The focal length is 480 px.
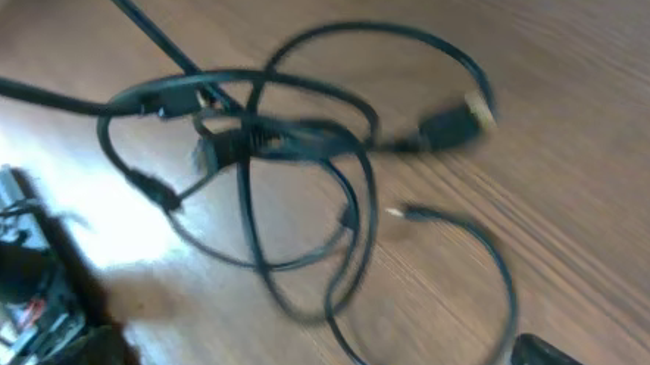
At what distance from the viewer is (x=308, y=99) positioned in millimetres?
508

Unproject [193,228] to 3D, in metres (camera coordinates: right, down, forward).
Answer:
(-0.138, 0.049, 0.500)

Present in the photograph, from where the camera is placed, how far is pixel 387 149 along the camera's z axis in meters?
0.45

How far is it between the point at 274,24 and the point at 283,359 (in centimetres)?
37.5

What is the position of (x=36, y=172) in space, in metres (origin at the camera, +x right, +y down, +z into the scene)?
(-0.385, -0.013, 0.628)

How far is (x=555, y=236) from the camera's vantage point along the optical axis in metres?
0.37

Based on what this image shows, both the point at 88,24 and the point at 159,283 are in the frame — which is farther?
the point at 88,24

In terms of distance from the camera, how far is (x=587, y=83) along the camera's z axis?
40.7cm

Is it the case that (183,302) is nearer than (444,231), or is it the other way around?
(444,231)

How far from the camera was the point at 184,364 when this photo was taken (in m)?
0.45

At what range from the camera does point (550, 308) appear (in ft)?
1.17

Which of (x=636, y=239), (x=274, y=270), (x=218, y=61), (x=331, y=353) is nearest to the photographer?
(x=636, y=239)

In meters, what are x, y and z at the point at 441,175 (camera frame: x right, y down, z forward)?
(0.103, -0.006, 0.423)

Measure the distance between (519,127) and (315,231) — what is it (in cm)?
20.4

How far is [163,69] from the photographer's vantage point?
609 mm

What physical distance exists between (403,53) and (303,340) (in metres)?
0.29

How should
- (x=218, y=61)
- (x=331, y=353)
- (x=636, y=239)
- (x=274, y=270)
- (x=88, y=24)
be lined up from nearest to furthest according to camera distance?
(x=636, y=239)
(x=331, y=353)
(x=274, y=270)
(x=218, y=61)
(x=88, y=24)

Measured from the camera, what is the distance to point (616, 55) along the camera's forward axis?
407 millimetres

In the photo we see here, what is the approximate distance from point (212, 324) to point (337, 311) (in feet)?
0.41

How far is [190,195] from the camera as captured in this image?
0.51 meters

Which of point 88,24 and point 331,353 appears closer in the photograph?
point 331,353

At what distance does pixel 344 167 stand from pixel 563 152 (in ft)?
0.62

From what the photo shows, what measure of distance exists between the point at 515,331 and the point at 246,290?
23.7cm
